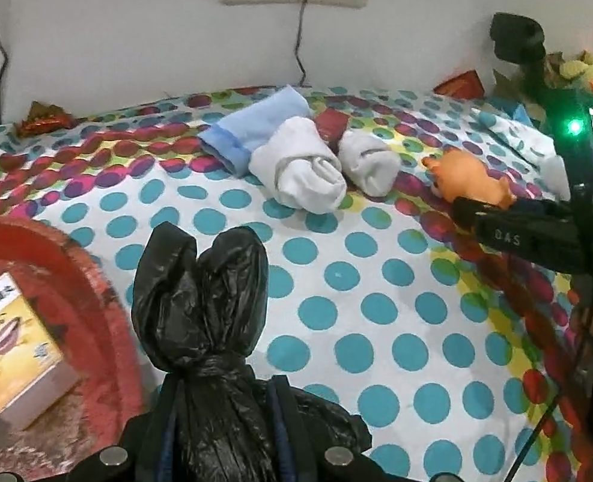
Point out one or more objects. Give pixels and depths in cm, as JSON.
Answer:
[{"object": "knotted black plastic bag", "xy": [211, 341], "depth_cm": 10.1}, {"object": "polka-dot cloth", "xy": [379, 317], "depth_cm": 22.7}, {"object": "round red tray", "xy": [88, 325], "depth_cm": 19.7}]

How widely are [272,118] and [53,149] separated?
240 mm

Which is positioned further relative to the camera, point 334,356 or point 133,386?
point 334,356

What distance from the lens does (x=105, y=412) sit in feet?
0.53

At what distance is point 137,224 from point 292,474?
23.9 centimetres

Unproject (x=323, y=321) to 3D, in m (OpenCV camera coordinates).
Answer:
(0.017, 0.048, 0.222)

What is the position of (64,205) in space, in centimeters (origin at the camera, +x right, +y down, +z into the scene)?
(-19.6, -3.6, 27.3)

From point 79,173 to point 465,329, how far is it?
0.35m

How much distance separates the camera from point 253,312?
0.11 m

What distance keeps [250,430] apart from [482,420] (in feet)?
0.56

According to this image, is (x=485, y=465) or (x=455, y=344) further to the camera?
(x=455, y=344)

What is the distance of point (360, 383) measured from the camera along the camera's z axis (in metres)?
0.20

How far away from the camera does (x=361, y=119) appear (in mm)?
405

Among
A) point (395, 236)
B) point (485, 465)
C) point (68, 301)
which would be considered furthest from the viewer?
point (395, 236)

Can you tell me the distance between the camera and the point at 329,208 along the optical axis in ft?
0.85

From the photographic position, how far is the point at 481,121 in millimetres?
429

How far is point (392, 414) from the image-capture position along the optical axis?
18.4cm

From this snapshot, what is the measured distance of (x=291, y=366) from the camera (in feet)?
0.65
